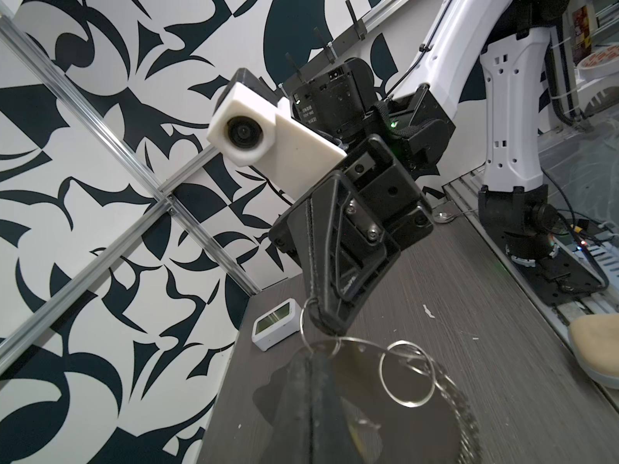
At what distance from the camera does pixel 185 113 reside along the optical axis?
0.690m

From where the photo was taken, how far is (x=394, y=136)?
0.236m

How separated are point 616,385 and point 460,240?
12.55 inches

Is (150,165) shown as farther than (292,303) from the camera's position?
Yes

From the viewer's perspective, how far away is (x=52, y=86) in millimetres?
648

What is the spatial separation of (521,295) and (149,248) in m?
0.846

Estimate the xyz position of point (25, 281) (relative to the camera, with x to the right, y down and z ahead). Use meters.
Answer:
(-0.529, 0.085, 0.484)

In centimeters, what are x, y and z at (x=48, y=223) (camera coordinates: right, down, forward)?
(-55.2, -1.7, 54.6)

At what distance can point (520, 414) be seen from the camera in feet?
1.096

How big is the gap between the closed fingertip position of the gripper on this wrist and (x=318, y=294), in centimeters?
3.1

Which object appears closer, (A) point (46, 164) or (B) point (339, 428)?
(B) point (339, 428)

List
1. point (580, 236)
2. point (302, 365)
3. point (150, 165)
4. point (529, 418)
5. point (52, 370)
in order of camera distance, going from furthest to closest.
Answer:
point (150, 165), point (52, 370), point (580, 236), point (529, 418), point (302, 365)

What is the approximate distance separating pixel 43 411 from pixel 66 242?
0.296m

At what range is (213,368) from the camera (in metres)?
0.748

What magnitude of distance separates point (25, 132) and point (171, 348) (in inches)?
22.51

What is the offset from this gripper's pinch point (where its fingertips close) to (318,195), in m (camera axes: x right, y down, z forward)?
(0.007, -0.068, 0.062)

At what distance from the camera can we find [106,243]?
63.1cm

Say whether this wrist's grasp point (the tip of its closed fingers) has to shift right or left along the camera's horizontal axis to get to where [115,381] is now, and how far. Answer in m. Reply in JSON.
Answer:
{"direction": "left", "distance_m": 0.401}

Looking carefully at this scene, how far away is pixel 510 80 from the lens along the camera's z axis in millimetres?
337

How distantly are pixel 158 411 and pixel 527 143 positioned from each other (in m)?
0.837

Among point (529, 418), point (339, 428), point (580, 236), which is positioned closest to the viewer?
point (339, 428)

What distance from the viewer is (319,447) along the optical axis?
5.9 centimetres

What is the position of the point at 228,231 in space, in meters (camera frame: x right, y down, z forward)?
(-0.274, -0.003, 0.883)

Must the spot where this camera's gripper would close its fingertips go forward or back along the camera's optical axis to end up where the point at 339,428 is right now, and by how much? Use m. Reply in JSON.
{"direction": "back", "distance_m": 0.033}

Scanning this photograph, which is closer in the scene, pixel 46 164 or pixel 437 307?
pixel 437 307

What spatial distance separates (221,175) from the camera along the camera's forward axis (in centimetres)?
77.6

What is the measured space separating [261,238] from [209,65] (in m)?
0.487
